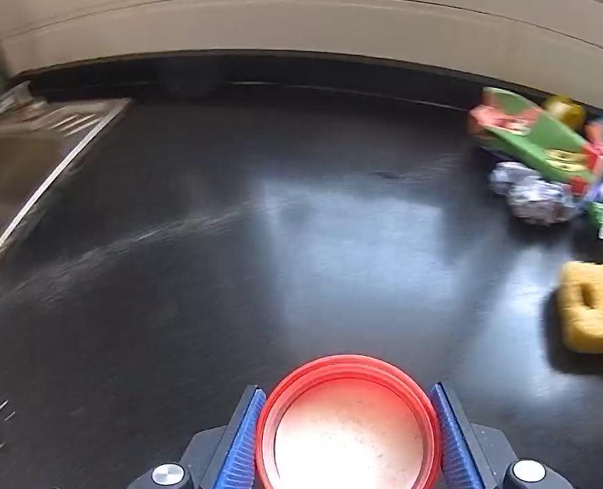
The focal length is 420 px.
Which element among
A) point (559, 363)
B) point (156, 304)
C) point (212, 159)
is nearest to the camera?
point (559, 363)

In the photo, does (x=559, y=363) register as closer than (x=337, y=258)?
Yes

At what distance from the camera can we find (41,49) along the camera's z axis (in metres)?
0.539

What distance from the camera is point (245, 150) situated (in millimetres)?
394

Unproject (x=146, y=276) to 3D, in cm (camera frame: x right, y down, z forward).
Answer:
(-11.6, 2.2, 29.9)

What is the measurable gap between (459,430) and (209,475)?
0.197 feet

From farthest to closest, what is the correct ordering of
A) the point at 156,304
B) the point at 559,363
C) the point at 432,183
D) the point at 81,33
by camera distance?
1. the point at 81,33
2. the point at 432,183
3. the point at 156,304
4. the point at 559,363

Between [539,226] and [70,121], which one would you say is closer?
[539,226]

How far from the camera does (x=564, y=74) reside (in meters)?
0.366

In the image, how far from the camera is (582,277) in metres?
0.236

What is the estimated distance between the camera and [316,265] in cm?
29.5

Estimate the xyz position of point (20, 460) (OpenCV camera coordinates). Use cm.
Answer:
(-19.3, 13.4, 20.5)

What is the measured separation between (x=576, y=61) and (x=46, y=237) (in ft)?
1.832

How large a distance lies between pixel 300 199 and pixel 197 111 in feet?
0.667

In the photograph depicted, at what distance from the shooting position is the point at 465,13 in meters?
0.364

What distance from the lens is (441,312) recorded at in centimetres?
26.2

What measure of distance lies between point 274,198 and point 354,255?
88 millimetres

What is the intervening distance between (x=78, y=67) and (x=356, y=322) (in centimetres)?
57.1

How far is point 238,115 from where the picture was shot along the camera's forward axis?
1.449ft

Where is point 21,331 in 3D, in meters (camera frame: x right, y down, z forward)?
(-0.224, 0.061, 0.273)

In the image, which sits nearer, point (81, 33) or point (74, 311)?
point (74, 311)

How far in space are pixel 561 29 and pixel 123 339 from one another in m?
0.486

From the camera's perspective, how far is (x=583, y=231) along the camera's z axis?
11.93 inches
